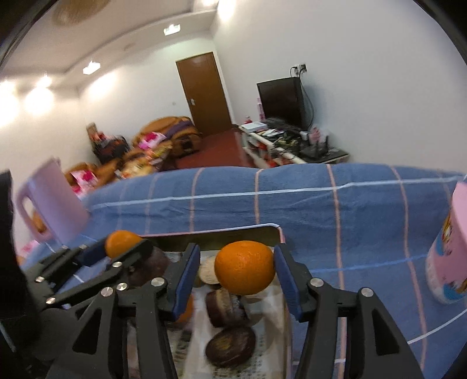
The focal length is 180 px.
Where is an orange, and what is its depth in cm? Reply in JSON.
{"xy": [244, 268], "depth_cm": 9.5}
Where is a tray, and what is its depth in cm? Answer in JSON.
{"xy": [257, 230], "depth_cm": 17.0}
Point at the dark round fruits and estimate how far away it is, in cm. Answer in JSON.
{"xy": [231, 345], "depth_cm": 9.5}
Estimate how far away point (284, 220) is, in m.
0.190
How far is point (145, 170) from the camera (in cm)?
170.0
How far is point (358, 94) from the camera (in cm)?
73.2
